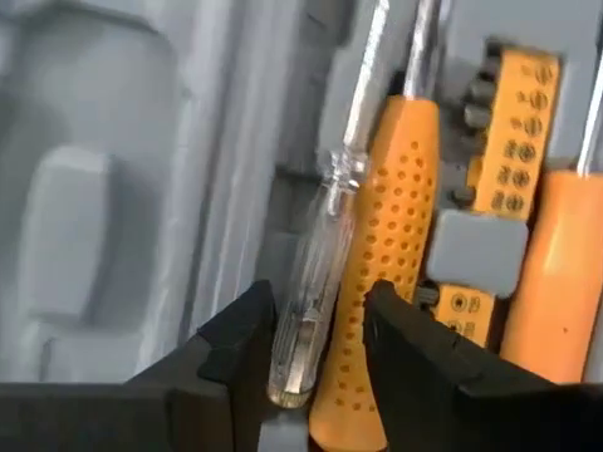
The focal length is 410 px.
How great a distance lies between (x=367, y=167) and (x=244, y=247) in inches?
1.59

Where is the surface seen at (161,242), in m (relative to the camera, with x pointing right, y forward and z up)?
(-0.040, 0.114, -0.005)

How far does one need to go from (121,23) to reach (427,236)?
0.102 metres

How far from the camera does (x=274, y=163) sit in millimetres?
112

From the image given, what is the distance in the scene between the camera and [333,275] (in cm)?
10.7

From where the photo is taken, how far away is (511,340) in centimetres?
11.7

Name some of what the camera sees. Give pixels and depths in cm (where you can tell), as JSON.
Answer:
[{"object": "clear-handled screwdriver", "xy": [310, 308]}, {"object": "orange bit holder", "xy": [505, 139], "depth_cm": 11.3}]

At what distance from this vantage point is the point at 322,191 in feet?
0.361

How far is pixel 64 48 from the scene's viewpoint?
106 mm

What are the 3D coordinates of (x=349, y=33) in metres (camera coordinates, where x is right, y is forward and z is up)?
(0.013, 0.110, 0.052)

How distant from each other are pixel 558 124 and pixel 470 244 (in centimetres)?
4.2

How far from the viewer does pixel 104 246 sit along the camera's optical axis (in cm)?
11.2

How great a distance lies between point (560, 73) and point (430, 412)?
0.100 metres

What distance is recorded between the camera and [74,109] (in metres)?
0.108

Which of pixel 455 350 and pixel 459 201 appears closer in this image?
pixel 455 350

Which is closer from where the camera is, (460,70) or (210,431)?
(210,431)

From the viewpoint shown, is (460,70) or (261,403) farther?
(460,70)

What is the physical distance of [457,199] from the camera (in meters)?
0.114
